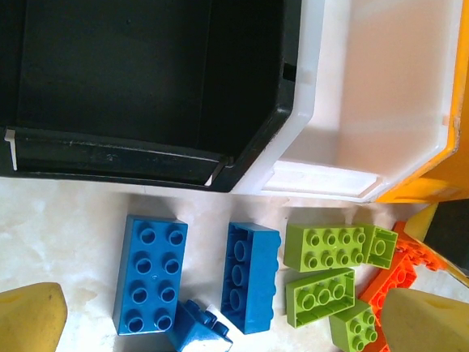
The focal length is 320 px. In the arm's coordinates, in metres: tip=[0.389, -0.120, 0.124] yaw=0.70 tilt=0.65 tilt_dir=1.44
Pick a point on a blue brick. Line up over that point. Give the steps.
Blue brick: at (151, 272)
Where the gripper would land: (142, 243)
Gap right in the image ~ 0.006 m
Gap up in the image ~ -0.017 m
Image right, in the arm's axes = (cos(yaw), sin(yaw)) = (cos(0.70), sin(0.70)) = (0.765, 0.644)
Image up, in the arm's axes = (-sin(yaw), cos(yaw)) = (-0.644, 0.765)
Move = gap right * image right + gap up * image up = 0.006 * (0.765, 0.644) + (-0.017) * (-0.644, 0.765) = (0.016, -0.009) m
Goal = tip + move = (0.389, -0.120) + (0.016, -0.009) = (0.405, -0.129) m
Distance to move = sqrt(0.016**2 + (-0.009)**2) = 0.018 m
Lined up before the move (within 0.02 m)? 0.018 < 0.02, so yes
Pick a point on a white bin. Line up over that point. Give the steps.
White bin: at (348, 109)
Where the gripper would land: (142, 243)
Gap right in the image ~ 0.163 m
Gap up in the image ~ 0.089 m
Image right, in the arm's axes = (cos(yaw), sin(yaw)) = (cos(0.70), sin(0.70)) = (0.765, 0.644)
Image up, in the arm's axes = (-sin(yaw), cos(yaw)) = (-0.644, 0.765)
Move = gap right * image right + gap up * image up = 0.163 * (0.765, 0.644) + 0.089 * (-0.644, 0.765) = (0.067, 0.173) m
Goal = tip + move = (0.389, -0.120) + (0.067, 0.173) = (0.456, 0.053) m
Distance to move = sqrt(0.067**2 + 0.173**2) = 0.186 m
Lined up before the move (within 0.02 m)? 0.186 >= 0.02, so no
